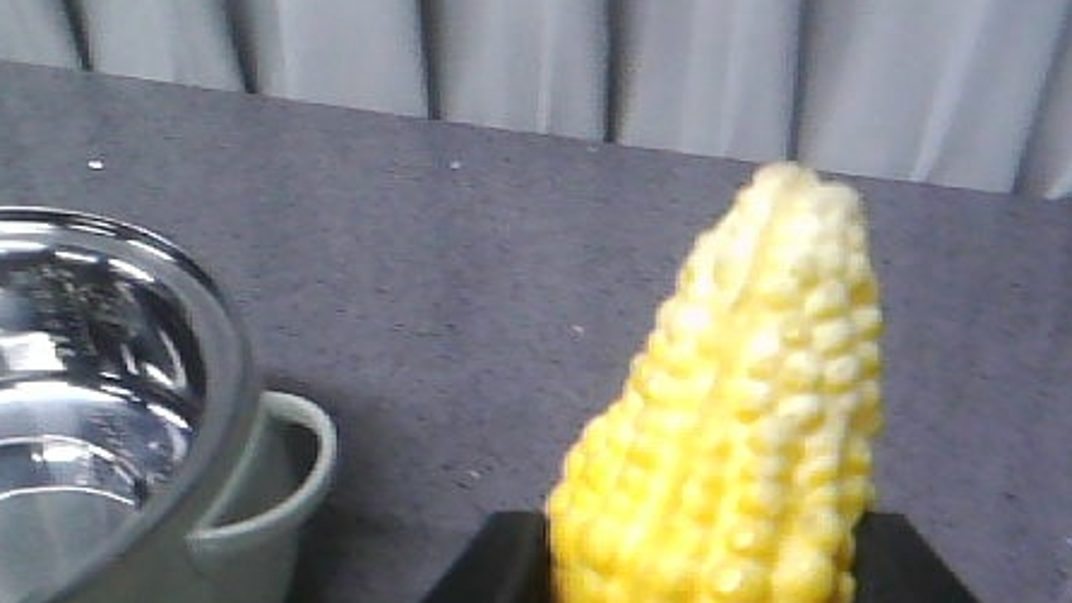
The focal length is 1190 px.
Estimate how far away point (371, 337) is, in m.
0.64
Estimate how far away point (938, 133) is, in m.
0.78
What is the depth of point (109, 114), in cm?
78.6
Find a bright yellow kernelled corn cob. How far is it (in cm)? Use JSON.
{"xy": [710, 498], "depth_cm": 10.3}
